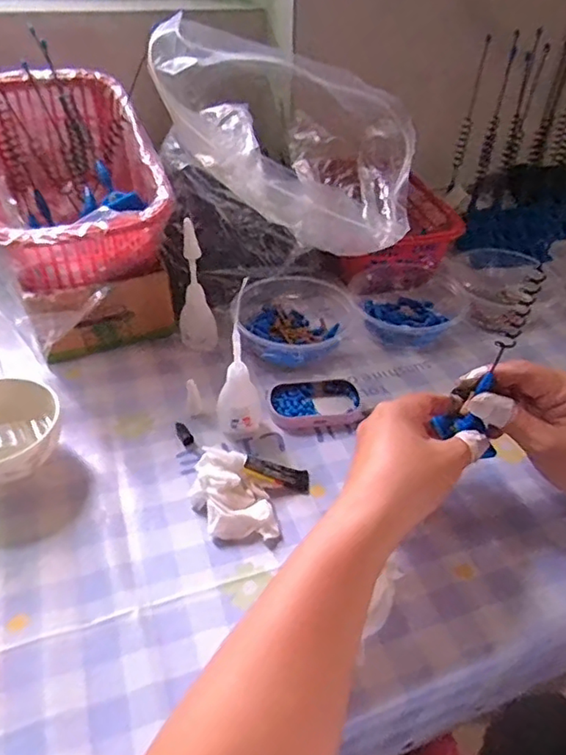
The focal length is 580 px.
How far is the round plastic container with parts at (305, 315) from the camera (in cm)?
55.7
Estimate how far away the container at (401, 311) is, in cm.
59.2
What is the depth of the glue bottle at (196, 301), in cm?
52.3
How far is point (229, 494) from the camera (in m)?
0.404
